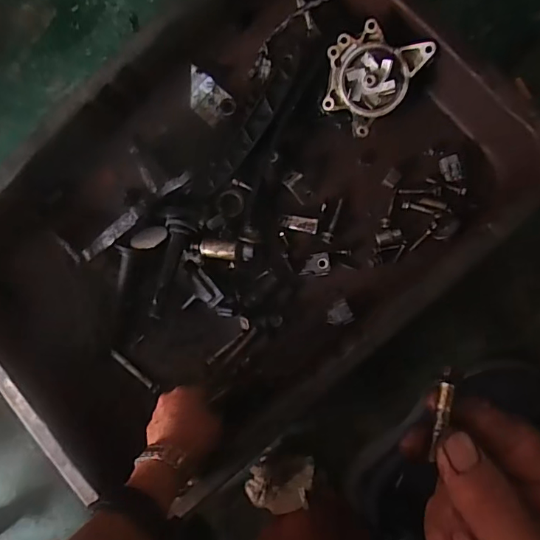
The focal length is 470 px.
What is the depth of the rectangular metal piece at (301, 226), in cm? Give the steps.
Edges: (280, 222), (317, 227)
Physical span ≈ 4.7 cm
Apparent span = √((317 - 280)² + (227 - 222)²) = 37 px
Depth = focal length · physical span / apparent span = 470 · 4.7 / 37 = 59.7 cm
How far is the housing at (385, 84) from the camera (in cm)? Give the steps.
Edges: (429, 40), (360, 137)
Physical span ≈ 13.5 cm
Apparent span = √((429 - 360)² + (137 - 40)²) = 119 px
Depth = focal length · physical span / apparent span = 470 · 13.5 / 119 = 53.3 cm
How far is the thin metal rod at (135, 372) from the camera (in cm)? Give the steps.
Edges: (111, 351), (158, 392)
Physical span ≈ 8.1 cm
Apparent span = √((158 - 111)² + (392 - 351)²) = 62 px
Depth = focal length · physical span / apparent span = 470 · 8.1 / 62 = 61.4 cm
